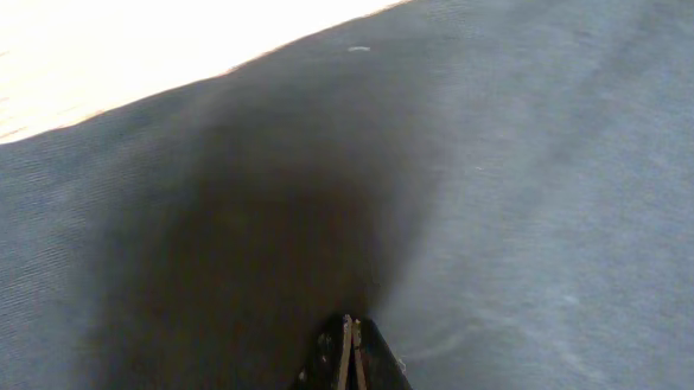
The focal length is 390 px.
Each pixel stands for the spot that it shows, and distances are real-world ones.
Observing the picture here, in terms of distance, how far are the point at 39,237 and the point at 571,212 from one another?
0.136 metres

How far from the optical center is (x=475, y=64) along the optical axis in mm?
100

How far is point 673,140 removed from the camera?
10.2cm

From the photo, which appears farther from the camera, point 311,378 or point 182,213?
point 182,213

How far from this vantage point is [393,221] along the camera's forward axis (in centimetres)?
9.9

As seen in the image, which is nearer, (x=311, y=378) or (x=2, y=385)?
(x=311, y=378)

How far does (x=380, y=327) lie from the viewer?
0.099m

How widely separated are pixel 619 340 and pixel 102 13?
0.158m

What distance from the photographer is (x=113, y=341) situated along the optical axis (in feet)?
0.317

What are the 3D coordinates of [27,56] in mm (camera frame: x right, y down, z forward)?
(-78, -34, 95)

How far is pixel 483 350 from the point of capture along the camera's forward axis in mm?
100

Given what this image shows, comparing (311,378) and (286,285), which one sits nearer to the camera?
(311,378)

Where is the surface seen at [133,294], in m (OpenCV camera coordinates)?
(-0.054, 0.025, 0.097)

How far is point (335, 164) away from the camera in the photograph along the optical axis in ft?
0.323

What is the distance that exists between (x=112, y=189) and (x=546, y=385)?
12.3cm

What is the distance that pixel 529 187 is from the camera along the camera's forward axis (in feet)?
0.329

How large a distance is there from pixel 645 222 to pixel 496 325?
49 millimetres

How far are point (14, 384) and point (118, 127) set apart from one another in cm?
6.9

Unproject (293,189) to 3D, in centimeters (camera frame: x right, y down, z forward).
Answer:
(-1.4, -0.1, 9.8)

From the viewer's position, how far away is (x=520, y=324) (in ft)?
0.329

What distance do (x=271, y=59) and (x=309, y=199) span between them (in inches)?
1.44
